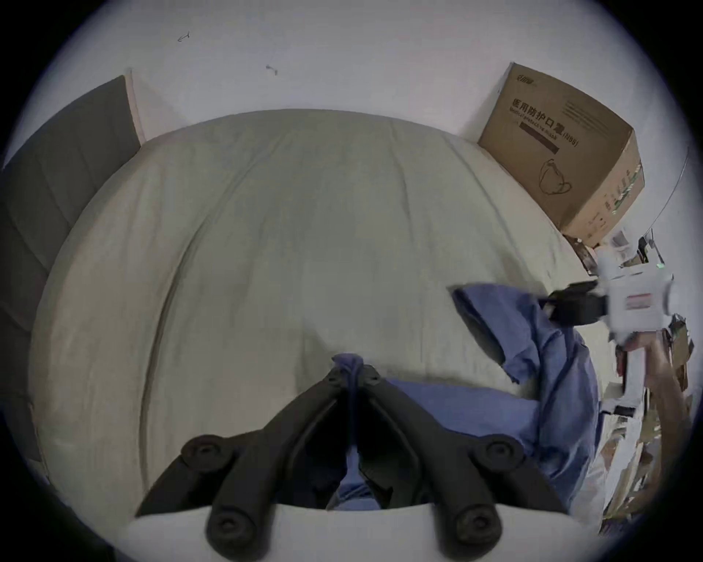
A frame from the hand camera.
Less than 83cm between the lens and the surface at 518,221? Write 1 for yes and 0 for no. 1
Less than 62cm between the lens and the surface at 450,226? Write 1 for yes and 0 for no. 1
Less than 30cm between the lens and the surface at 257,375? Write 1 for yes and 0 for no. 1
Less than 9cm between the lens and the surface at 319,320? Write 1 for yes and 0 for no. 0
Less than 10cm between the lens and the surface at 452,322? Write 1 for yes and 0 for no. 0
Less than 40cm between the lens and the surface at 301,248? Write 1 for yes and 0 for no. 1
